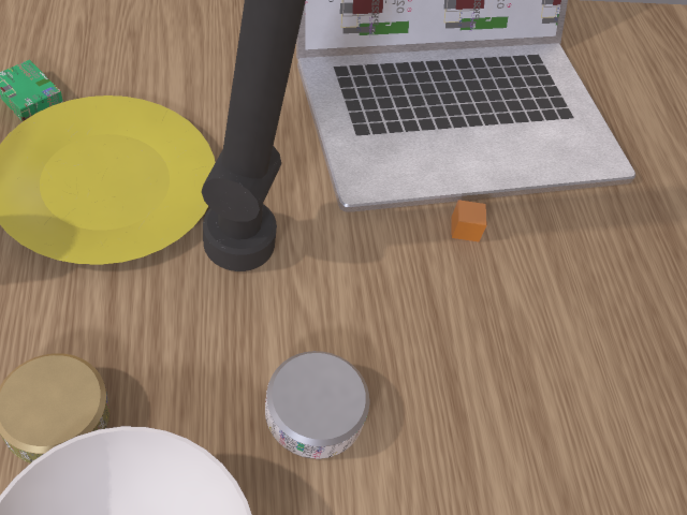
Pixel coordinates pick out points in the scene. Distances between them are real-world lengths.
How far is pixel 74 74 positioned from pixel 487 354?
542 mm

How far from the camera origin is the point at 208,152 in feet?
2.59

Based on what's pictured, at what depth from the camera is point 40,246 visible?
0.69 m

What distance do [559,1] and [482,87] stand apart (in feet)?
0.52

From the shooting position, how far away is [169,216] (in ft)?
2.42

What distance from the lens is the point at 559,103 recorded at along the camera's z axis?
91.0cm

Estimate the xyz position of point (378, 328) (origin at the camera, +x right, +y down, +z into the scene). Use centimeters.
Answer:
(3.2, 6.6, 71.1)

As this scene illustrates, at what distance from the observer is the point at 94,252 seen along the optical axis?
0.70m

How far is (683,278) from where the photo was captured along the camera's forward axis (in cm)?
79.7

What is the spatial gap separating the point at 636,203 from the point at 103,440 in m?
0.61

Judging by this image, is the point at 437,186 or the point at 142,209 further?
the point at 437,186

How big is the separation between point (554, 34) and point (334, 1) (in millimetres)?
291

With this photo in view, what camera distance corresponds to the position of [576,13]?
41.04 inches

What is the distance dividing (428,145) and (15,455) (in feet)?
1.68

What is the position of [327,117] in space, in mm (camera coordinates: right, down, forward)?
(-17, -155, 846)

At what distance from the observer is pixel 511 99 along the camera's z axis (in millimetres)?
904

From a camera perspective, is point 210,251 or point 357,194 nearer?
point 210,251

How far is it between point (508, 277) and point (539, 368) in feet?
0.33

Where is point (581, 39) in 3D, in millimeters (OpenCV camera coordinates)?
(309, -285, 1010)

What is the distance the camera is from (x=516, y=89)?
91.4 centimetres
